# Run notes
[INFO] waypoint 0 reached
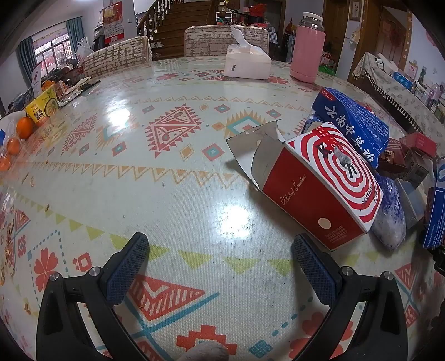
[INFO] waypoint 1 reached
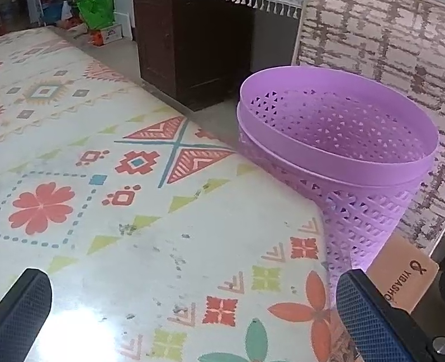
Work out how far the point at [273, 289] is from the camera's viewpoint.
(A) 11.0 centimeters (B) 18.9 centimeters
(B)

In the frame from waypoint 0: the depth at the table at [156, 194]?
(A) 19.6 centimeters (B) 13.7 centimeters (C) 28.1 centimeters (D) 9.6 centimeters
(B)

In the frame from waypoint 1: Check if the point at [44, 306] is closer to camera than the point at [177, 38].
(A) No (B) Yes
(B)

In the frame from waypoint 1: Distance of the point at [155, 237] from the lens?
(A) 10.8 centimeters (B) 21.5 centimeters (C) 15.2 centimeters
(B)

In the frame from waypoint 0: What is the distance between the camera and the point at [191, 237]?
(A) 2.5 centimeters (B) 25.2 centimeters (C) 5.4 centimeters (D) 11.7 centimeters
(D)

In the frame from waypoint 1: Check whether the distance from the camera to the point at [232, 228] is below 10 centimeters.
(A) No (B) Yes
(A)

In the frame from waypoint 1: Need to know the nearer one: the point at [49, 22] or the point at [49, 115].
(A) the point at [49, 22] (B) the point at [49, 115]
(B)

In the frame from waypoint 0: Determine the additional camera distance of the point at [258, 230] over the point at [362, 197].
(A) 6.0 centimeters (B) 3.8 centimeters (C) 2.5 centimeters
(B)

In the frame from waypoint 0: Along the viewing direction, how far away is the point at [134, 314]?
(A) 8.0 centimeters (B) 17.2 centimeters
(A)

